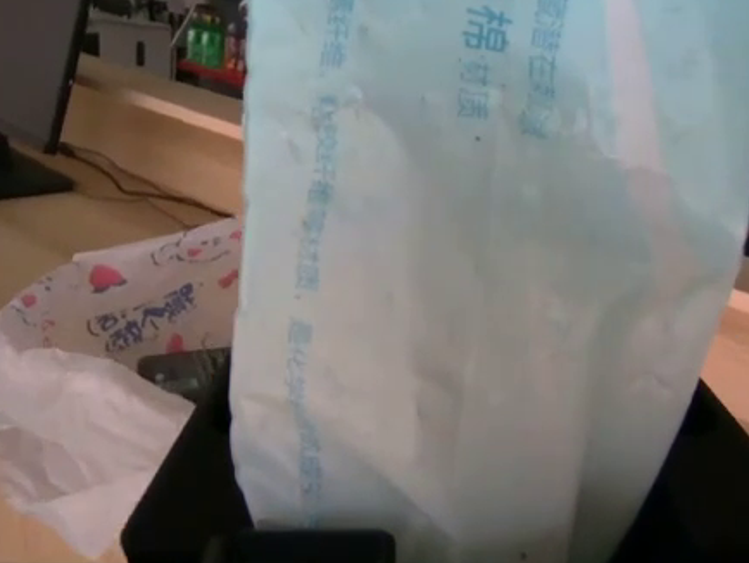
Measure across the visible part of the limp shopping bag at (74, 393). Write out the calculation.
Real span ≈ 22.7 cm
Opposite edges: (11, 501), (168, 237)
Span in pixels = √((168 − 11)² + (501 − 237)²) = 307 px
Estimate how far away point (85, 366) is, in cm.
33.5
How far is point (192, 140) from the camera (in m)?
0.877
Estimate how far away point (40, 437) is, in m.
0.337
